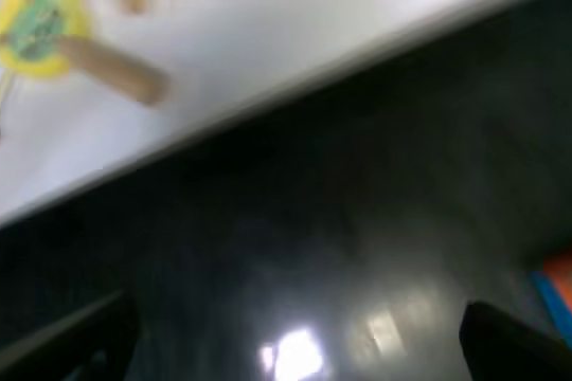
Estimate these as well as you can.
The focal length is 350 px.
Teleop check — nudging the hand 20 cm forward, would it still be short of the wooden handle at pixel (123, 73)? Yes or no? No
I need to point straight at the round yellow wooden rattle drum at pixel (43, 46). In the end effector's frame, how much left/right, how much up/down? It's 0.145 m left and 0.056 m up.
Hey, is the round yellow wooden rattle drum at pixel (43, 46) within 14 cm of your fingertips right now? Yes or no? No
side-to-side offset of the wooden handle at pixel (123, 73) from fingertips Around 0.096 m left.
